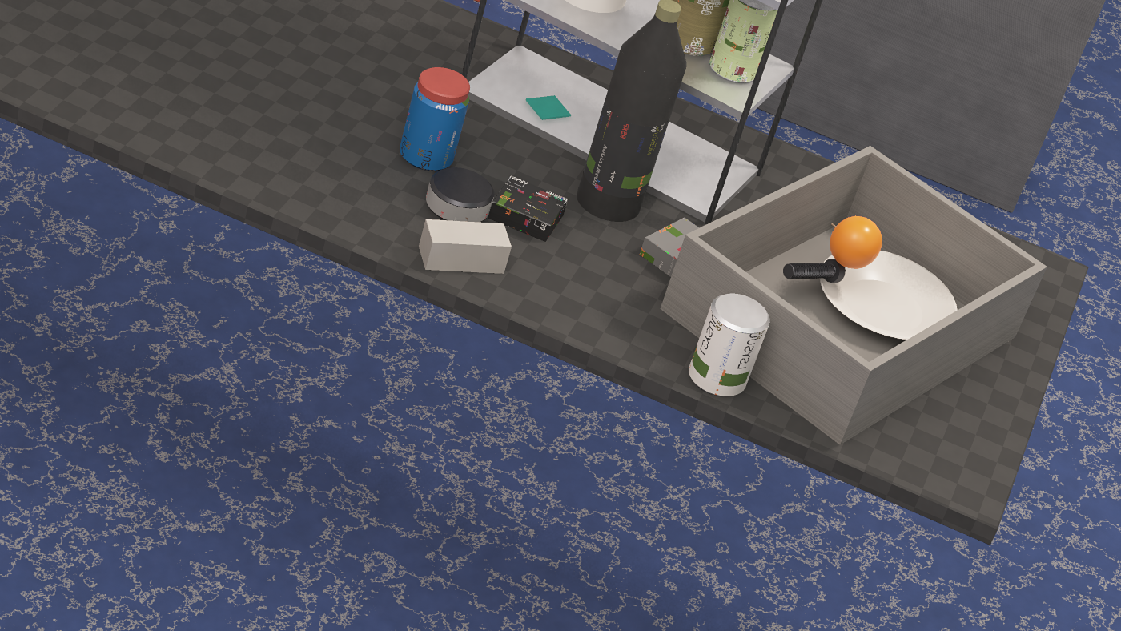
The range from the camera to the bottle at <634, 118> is 3.18 m.
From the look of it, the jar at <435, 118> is 3.21 m from the camera.
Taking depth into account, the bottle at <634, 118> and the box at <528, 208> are 0.18 m apart.
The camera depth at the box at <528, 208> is 3.20 m.
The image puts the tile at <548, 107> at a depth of 3.43 m.
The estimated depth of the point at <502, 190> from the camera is 3.22 m.
